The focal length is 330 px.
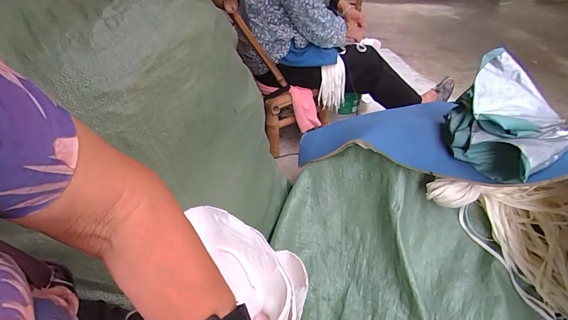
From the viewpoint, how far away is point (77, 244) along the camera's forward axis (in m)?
0.258

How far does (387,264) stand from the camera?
0.777 meters

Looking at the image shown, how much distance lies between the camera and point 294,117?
124.0 cm

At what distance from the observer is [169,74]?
0.482 meters

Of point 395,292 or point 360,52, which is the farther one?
point 360,52

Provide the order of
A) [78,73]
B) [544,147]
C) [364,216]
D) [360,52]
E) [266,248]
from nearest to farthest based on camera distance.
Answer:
[78,73] → [266,248] → [544,147] → [364,216] → [360,52]

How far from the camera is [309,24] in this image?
1.061 meters

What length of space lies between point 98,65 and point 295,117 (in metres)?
0.850

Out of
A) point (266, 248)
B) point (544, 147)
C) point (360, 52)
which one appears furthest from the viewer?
point (360, 52)

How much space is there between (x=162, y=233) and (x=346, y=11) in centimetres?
134.6

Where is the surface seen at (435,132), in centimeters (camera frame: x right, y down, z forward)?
(36.9, -6.7, 79.8)

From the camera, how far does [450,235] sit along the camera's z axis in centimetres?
78.4

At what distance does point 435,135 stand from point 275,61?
1.926 ft

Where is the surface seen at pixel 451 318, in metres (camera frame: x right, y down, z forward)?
(0.361, 0.341, 0.707)

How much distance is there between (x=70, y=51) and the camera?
43.3 centimetres

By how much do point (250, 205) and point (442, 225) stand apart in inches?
18.51

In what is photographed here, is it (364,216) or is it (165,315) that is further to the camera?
(364,216)

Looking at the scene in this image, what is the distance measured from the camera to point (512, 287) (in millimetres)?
717

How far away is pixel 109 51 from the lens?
447mm

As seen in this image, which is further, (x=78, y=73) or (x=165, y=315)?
(x=78, y=73)

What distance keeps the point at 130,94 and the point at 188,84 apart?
0.087 meters

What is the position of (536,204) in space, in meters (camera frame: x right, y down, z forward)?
(0.518, 0.092, 0.671)

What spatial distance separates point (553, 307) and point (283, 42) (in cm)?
99.5
